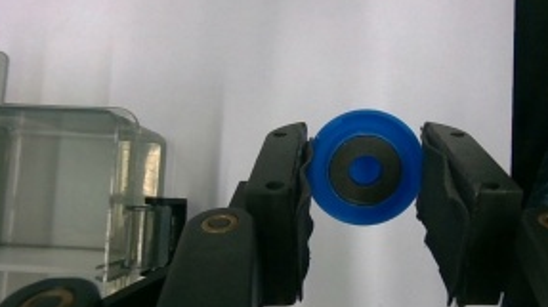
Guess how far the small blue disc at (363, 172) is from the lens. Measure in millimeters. 93 millimeters
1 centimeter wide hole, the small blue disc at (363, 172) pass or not nope
